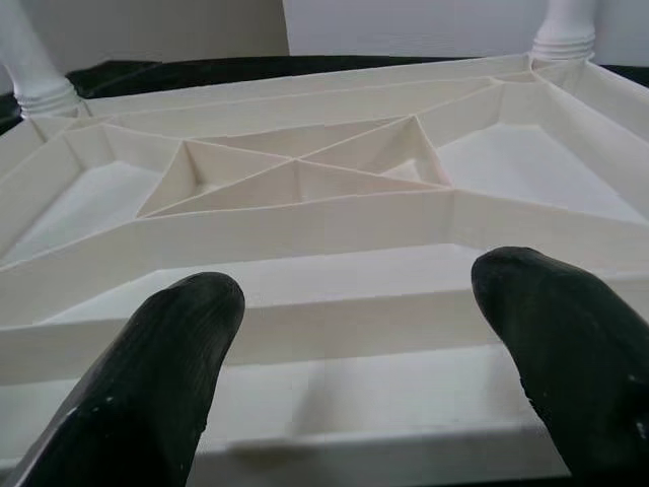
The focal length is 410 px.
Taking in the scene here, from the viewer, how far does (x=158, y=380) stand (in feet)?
0.21

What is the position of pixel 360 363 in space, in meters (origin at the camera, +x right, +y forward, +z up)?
(0.013, 0.151, -0.046)

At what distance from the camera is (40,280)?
0.566ft

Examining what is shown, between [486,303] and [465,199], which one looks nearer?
[486,303]

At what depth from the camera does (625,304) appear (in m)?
0.07

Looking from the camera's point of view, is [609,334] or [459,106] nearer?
[609,334]

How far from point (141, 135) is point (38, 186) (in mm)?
73

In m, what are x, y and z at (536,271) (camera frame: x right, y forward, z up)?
(0.041, 0.078, -0.006)

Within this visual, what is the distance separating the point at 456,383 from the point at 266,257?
10.3cm

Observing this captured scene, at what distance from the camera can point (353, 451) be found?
0.345 feet

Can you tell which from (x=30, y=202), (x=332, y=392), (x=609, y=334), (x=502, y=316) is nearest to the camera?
(x=609, y=334)

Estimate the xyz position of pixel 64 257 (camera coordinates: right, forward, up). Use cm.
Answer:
(-11.1, 17.5, -0.8)

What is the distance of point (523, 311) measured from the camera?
8.2 cm

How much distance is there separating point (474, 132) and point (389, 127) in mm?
73

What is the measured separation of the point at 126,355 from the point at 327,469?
69 mm

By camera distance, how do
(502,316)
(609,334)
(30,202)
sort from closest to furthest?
1. (609,334)
2. (502,316)
3. (30,202)

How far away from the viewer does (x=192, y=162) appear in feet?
0.89

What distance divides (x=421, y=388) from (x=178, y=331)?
9.6 centimetres

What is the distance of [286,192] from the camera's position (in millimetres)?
231

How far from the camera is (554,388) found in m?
0.07

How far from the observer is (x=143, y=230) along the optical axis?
0.19 meters

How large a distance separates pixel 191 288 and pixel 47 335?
0.10m

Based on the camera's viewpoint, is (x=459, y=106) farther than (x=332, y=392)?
Yes
